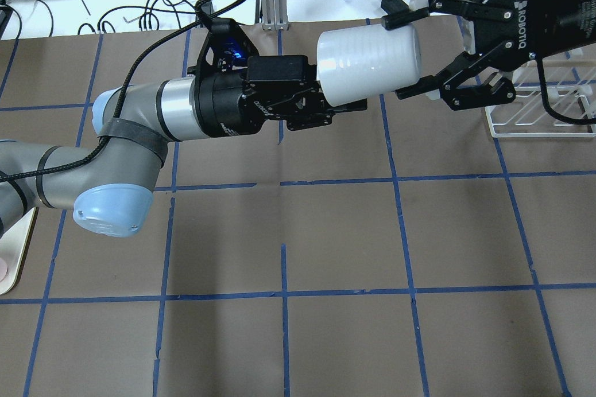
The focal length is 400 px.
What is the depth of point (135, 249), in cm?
83.8
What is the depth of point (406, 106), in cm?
94.7
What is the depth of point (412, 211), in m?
0.840
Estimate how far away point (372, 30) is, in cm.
36.1
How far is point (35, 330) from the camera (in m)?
0.780
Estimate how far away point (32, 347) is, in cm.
76.9
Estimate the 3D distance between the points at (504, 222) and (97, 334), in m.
0.842
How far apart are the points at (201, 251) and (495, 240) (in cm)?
59.4
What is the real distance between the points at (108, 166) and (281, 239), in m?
0.455
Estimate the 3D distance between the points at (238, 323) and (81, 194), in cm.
44.2
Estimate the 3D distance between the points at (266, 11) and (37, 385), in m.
0.952
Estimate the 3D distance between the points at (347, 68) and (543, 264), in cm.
67.0
